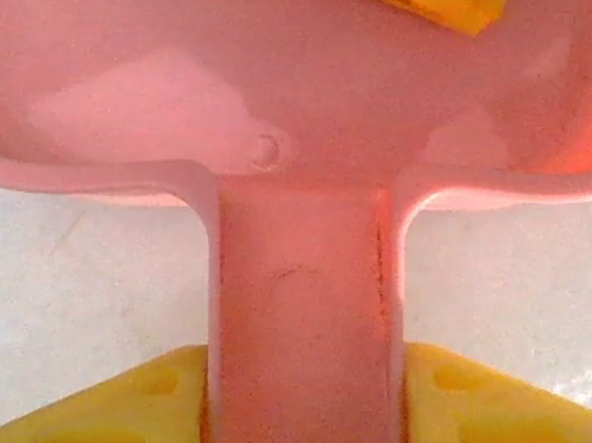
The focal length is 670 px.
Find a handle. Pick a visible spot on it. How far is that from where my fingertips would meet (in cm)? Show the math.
Where the fingertips would meet: at (306, 385), depth ≈ 9.4 cm
Handle: at (306, 333), depth ≈ 8.5 cm
Forward = object depth - fingertip depth = 8.5 - 9.4 = -0.9 cm
Right of the fingertips ≈ 0.0 cm
Down from the fingertips ≈ -1.0 cm
Total distance = sqrt(forward^2 + right^2 + down^2) = sqrt((-0.9)^2 + 0.0^2 + (-1.0)^2) = 1.3 cm
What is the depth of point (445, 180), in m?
0.092
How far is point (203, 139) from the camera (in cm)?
13.4
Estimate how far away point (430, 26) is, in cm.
13.9
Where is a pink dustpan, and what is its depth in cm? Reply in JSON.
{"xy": [60, 36], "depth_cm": 13.7}
